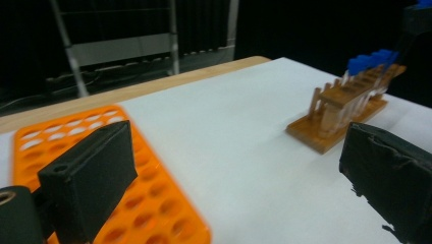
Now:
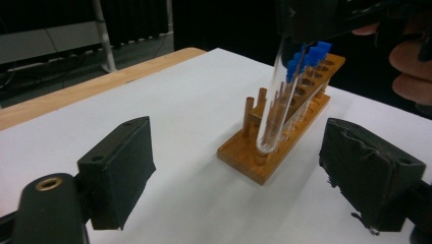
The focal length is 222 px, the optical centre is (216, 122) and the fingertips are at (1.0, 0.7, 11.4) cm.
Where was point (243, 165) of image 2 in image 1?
[306, 138]
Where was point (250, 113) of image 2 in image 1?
[320, 93]
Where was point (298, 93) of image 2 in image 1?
[357, 86]
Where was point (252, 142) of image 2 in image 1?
[315, 124]
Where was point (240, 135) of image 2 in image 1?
[306, 118]
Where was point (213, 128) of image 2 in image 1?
[281, 113]
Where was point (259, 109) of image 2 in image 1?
[327, 92]
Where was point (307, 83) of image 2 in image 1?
[366, 82]
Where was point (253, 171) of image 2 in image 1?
[315, 143]
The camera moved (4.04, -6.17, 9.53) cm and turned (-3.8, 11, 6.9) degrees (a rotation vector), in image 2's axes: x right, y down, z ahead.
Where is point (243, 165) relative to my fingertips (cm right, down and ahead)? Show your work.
Match in image 1: (306, 138)
Lens distortion: small
Corrected for the turn = (306, 138) rotated by (3.8, -11, -6.9) degrees = (260, 115)
Shift in y = 115 − 165 = -50 px
Pixels from centre = 115 − 122 = -7 px
Depth = (focal length × move down − pixels from centre × move ahead) / shift = (222 × (-6.17) − (-7) × 9.53) / (-50) = (-1369.74 − (-66.71)) / (-50) = -1303.03 / (-50) = 26.1 cm
Right of the camera = (x − centre x) × depth / focal length = (243 − 216) × 26.1 / 222 = 3.2 cm
Down from the camera = (y − centre y) × depth / focal length = (165 − 122) × 26.1 / 222 = 5.1 cm
From the fingertips = (right, down, depth) − fingertips = (3.2, 5.1, 26.1) − (1.0, 0.7, 11.4) = (2.2, 4.4, 14.7) cm
Between the fingers? no
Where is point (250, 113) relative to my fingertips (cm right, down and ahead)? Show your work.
Match in image 1: (320, 93)
Lens distortion: small
Corrected for the turn = (320, 93) rotated by (3.8, -11, -6.9) degrees = (268, 71)
Shift in y = 71 − 113 = -42 px
Pixels from centre = 71 − 122 = -51 px
Depth = (focal length × move down − pixels from centre × move ahead) / shift = (222 × (-6.17) − (-51) × 9.53) / (-42) = (-1369.74 − (-486.03)) / (-42) = -883.71 / (-42) = 21.0 cm
Right of the camera = (x − centre x) × depth / focal length = (250 − 216) × 21.0 / 222 = 3.2 cm
Down from the camera = (y − centre y) × depth / focal length = (113 − 122) × 21.0 / 222 = -0.9 cm
From the fingertips = (right, down, depth) − fingertips = (3.2, -0.9, 21.0) − (1.0, 0.7, 11.4) = (2.2, -1.6, 9.6) cm
Between the fingers? no
